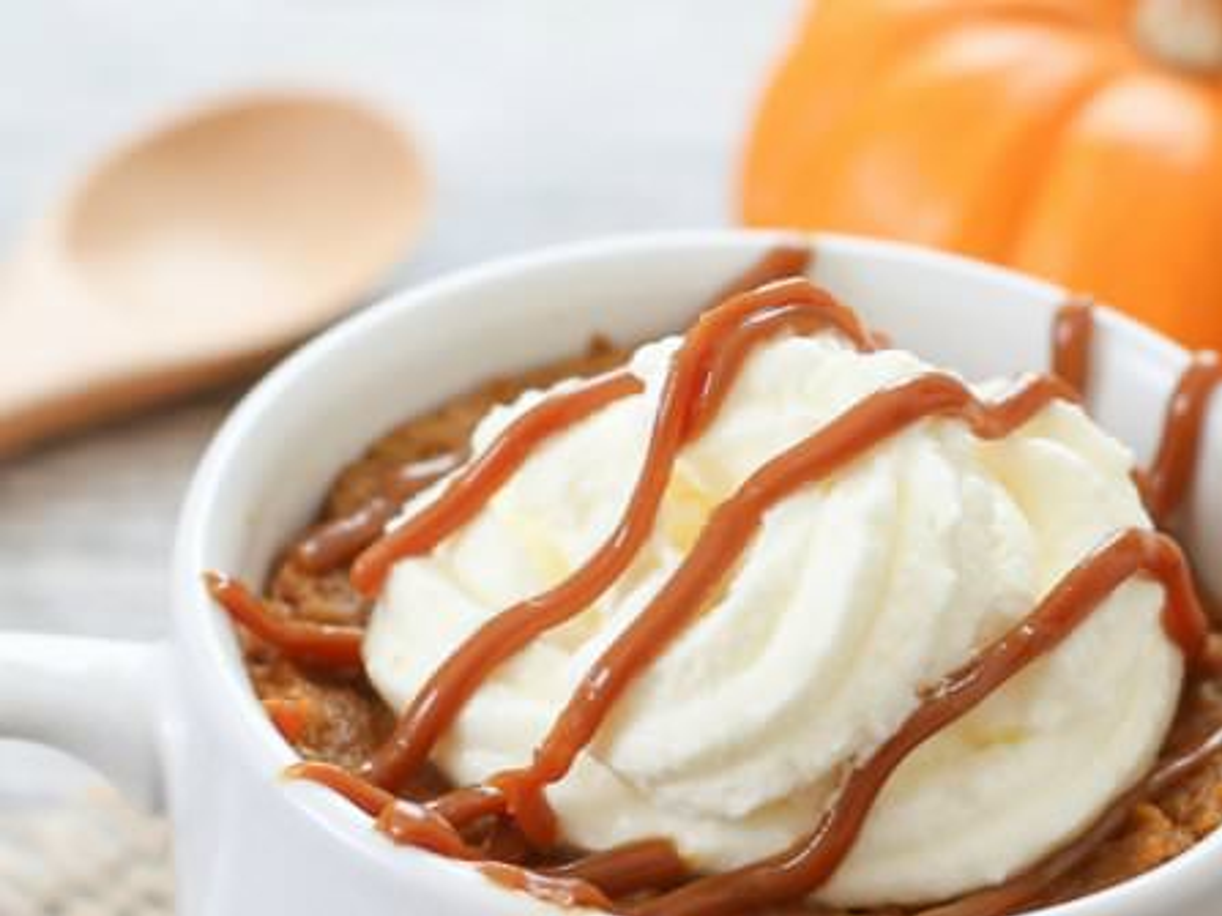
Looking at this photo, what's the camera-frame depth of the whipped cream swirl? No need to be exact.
~29 centimeters
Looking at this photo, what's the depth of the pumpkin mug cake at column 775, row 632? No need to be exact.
~29 centimeters
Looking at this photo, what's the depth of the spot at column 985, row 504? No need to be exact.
~30 centimeters
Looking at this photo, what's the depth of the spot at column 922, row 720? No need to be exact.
~29 centimeters
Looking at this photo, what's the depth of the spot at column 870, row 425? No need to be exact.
~29 centimeters
